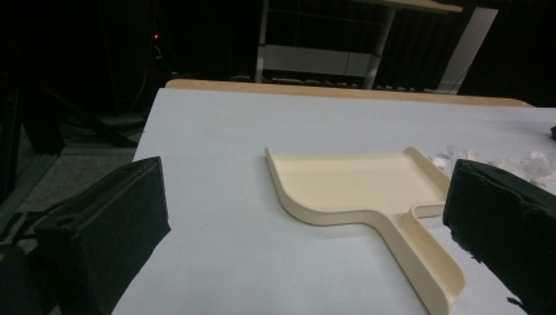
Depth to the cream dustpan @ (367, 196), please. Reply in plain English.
The distance from the camera to the cream dustpan @ (367, 196) is 26.4 cm.

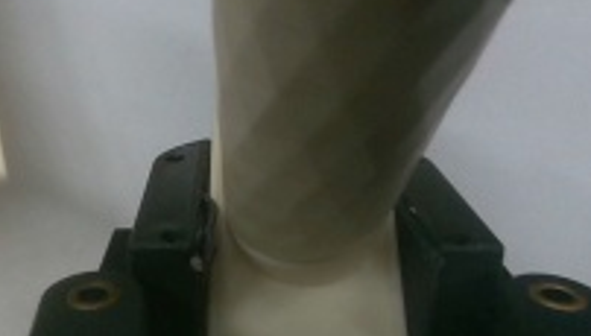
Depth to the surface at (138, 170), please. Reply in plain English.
The distance from the camera to the surface at (138, 170) is 22.5 cm.

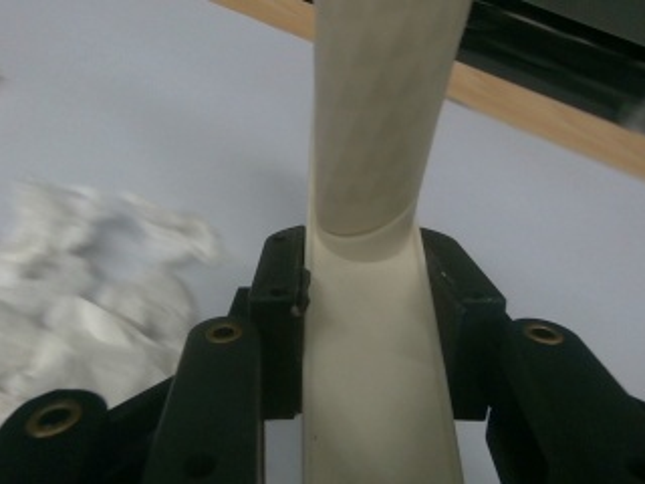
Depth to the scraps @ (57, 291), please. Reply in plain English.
The distance from the camera to the scraps @ (57, 291) is 19.0 cm.

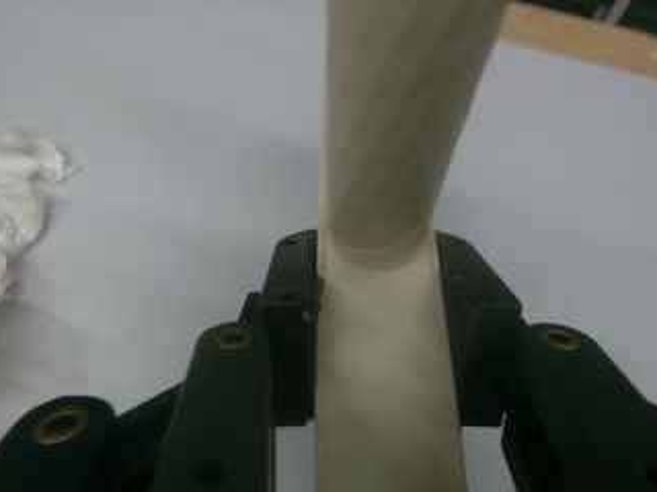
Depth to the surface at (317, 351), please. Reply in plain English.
The distance from the camera to the surface at (317, 351) is 8.3 cm.

